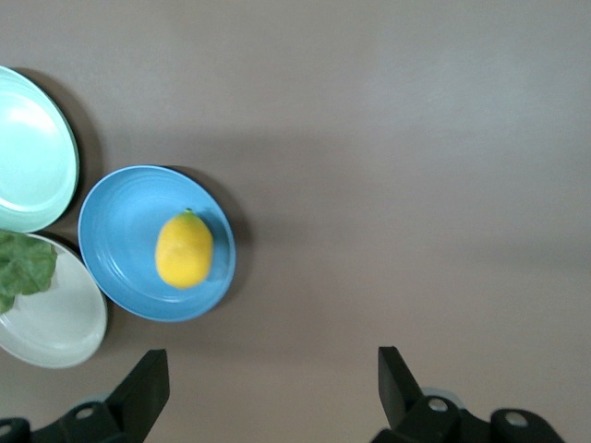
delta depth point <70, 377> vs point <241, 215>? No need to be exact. 109 mm
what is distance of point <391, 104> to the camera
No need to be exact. 375 mm
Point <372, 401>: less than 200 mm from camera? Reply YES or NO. NO
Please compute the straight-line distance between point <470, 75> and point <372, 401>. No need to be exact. 412 mm
